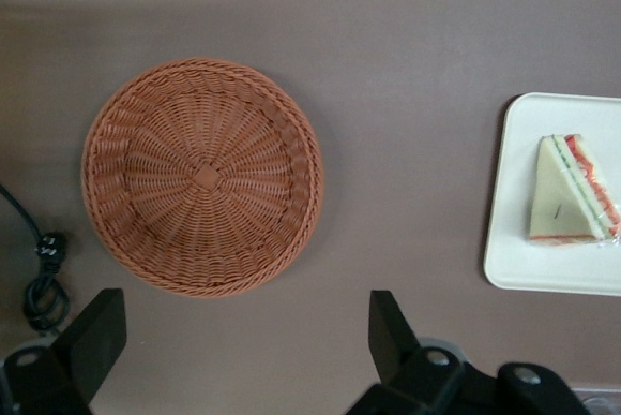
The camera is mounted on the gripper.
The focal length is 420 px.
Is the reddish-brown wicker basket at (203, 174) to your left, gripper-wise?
Yes.

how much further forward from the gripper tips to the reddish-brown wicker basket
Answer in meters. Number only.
0.379

